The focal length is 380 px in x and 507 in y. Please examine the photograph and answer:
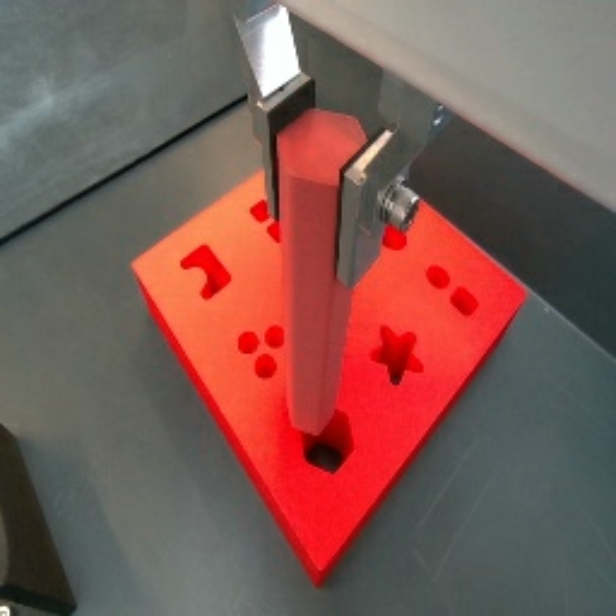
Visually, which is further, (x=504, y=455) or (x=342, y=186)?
(x=504, y=455)

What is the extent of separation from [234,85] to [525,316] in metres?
0.401

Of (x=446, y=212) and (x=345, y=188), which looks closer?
(x=345, y=188)

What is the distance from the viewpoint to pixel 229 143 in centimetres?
45.6

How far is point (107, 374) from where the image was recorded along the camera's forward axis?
0.307m

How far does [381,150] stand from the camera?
0.365ft

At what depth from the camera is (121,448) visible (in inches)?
10.98

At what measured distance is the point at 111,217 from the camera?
39.4 centimetres

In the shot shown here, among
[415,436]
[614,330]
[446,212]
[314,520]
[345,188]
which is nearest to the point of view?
[345,188]

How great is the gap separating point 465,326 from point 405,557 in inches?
5.08

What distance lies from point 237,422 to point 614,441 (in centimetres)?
28.9

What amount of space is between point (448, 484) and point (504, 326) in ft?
0.319

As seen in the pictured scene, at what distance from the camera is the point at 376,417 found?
0.796ft

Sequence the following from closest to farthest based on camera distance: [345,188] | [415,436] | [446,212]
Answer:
1. [345,188]
2. [415,436]
3. [446,212]

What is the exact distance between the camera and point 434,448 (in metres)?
0.284

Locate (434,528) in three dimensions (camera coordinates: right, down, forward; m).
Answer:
(0.092, 0.114, 0.258)

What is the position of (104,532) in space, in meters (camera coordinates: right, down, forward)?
(-0.133, 0.115, 0.252)

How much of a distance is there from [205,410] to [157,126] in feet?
0.937

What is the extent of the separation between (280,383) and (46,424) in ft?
0.615

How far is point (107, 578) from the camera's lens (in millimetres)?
240

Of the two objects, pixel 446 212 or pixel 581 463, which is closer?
pixel 581 463

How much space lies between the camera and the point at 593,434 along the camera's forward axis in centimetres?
29.1

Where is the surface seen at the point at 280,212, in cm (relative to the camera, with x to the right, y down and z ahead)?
(-0.7, -2.6, 13.6)
